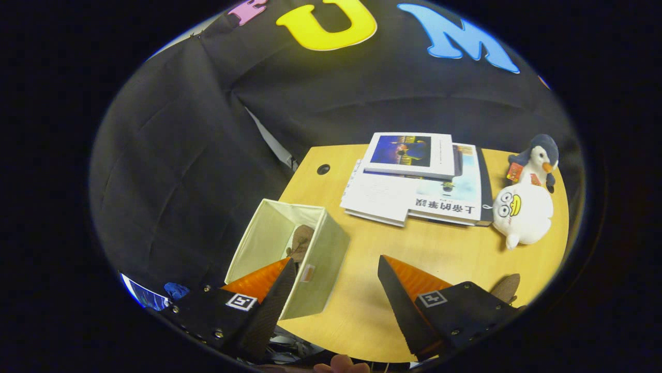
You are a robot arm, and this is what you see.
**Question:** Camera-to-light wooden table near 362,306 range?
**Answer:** 12.1 inches

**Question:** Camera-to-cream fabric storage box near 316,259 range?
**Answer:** 11.6 inches

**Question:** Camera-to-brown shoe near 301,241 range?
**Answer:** 17.3 inches

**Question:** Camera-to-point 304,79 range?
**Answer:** 20.4 inches

